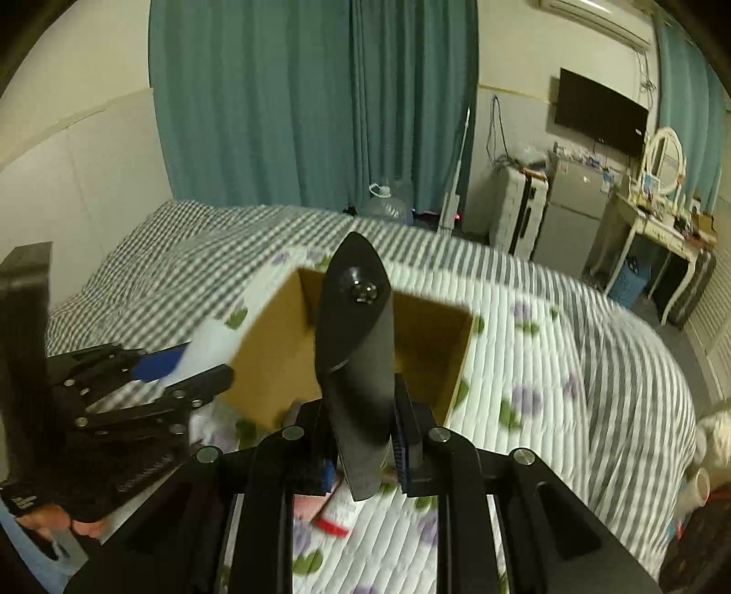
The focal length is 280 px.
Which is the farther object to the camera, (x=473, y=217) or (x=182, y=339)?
(x=473, y=217)

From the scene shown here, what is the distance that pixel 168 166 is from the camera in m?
0.731

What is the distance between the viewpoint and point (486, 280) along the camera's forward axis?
1.541 feet

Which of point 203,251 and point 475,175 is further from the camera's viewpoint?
point 475,175

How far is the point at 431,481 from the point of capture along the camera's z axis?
65mm

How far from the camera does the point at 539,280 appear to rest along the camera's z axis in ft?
1.552

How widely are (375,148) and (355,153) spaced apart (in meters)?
0.170

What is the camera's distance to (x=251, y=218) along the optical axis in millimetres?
615

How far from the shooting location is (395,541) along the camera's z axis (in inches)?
8.63

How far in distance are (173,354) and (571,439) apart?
16.20 inches

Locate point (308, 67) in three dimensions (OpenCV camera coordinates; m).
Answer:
(-0.339, -1.417, 1.195)

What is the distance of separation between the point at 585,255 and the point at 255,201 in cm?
203.2

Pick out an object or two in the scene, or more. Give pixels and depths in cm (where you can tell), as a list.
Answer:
- red-capped white tube (338, 512): 23.7 cm
- box (270, 366): 34.5 cm
- wall TV (598, 119)
- black remote control (357, 361)
- white bottle (206, 347): 16.9 cm
- quilted floral bedspread (525, 366): 34.6 cm

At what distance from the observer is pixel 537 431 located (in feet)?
0.899

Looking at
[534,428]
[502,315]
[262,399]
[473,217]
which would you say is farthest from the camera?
[473,217]

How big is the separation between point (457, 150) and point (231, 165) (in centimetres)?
157.4

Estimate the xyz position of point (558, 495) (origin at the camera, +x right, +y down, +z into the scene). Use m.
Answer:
(0.048, 0.047, 0.046)

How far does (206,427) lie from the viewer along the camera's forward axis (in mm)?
305
